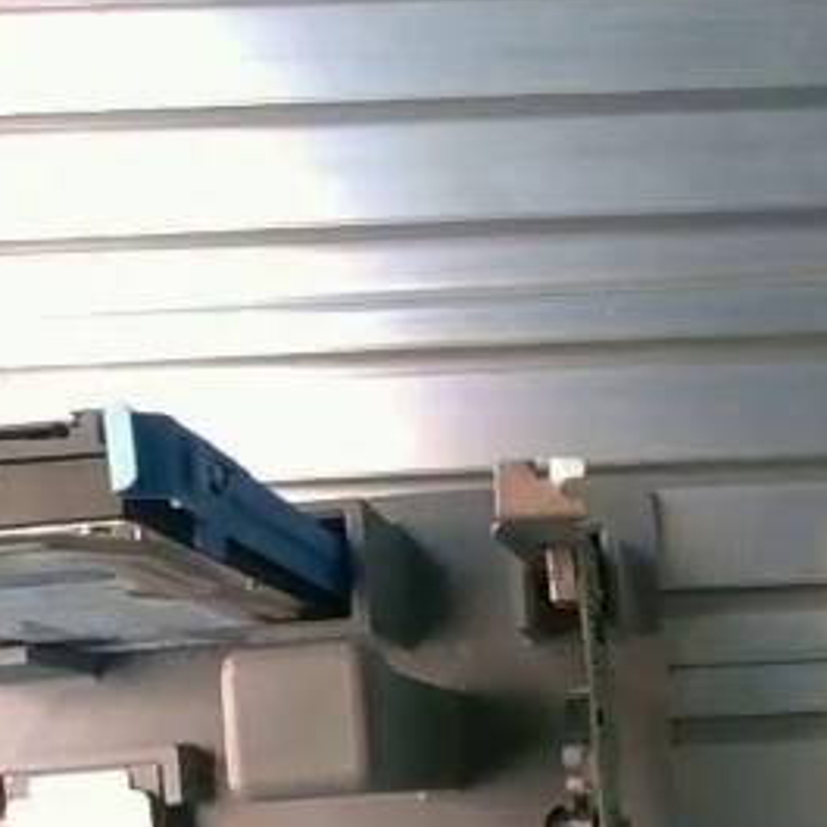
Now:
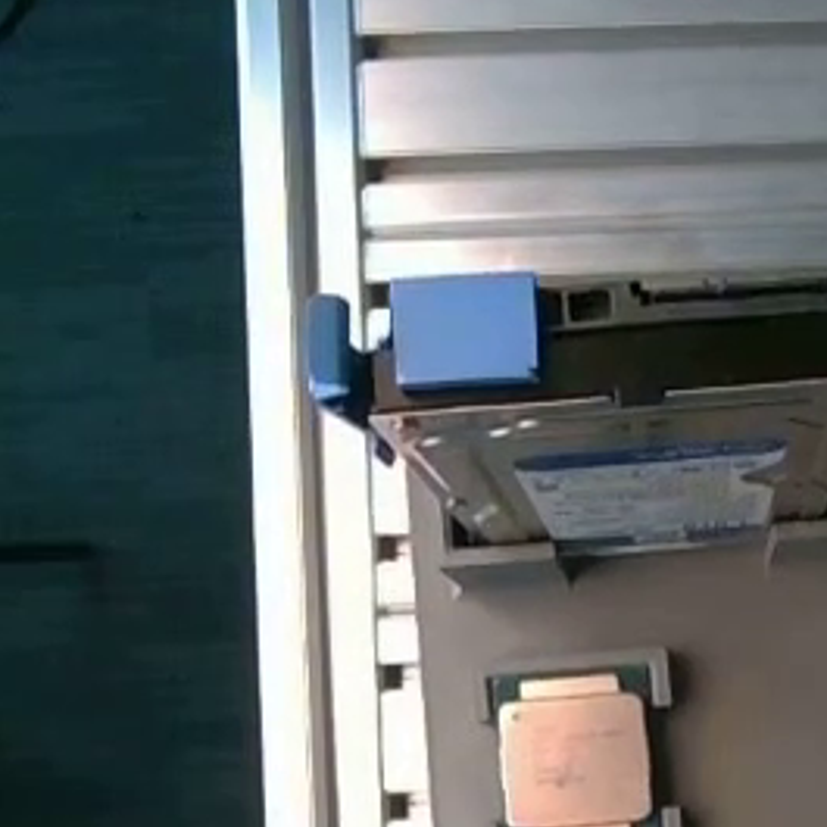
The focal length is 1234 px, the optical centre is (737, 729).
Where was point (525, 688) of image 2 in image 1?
[35, 785]
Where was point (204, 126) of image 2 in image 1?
hidden
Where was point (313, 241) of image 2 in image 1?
out of view
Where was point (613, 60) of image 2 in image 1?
[161, 143]
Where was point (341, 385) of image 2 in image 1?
out of view
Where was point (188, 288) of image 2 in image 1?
hidden
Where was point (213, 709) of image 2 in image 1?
hidden
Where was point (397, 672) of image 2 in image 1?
out of view
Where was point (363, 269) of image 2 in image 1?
out of view
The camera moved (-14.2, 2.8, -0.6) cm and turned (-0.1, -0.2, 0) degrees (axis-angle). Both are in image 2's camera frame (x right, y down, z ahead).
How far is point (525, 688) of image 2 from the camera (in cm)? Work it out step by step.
Same point in image 1: (35, 785)
Lens distortion: small
Corrected for the turn = (35, 785) rotated by (0.1, 0.2, 0) degrees = (41, 783)
Parallax in x = 41 - 525 = -484 px
Pixels from centre = 41 - 737 = -696 px
Depth = (focal length · move right - pixels from centre · move ahead) / parallax = (1234 · (-14.2) - (-696) · (-0.6)) / (-484) = (-17522.8 - 417.6) / (-484) = -17940.4 / (-484) = 37.1 cm
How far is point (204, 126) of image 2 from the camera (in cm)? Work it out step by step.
Same point in image 1: hidden, so can't triangulate
Depth by eye ≈ 125.9 cm
